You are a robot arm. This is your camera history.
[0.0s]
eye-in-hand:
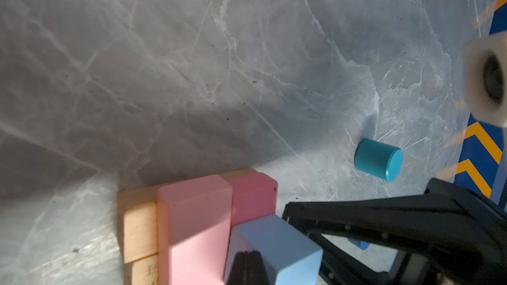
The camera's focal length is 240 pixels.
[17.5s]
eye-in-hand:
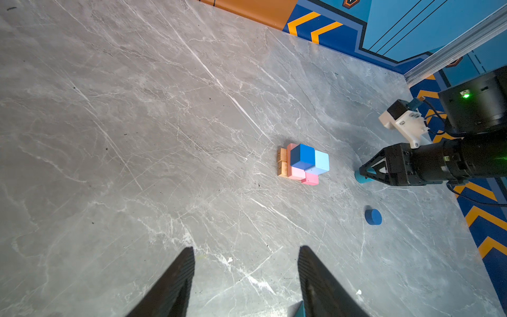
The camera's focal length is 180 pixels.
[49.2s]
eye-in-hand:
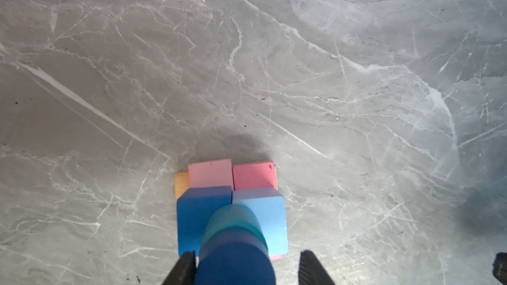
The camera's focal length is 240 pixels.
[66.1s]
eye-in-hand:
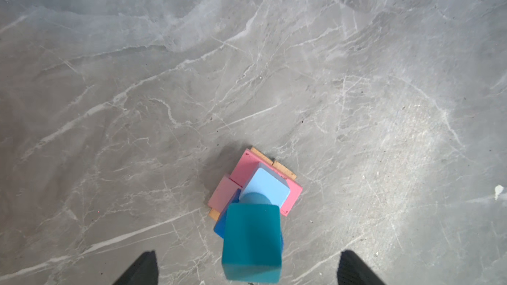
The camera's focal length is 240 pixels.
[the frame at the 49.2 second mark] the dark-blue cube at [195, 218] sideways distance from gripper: left: 1 in
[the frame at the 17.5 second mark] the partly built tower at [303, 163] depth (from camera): 12 in
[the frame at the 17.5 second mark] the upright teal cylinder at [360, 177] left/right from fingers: right: 10 in
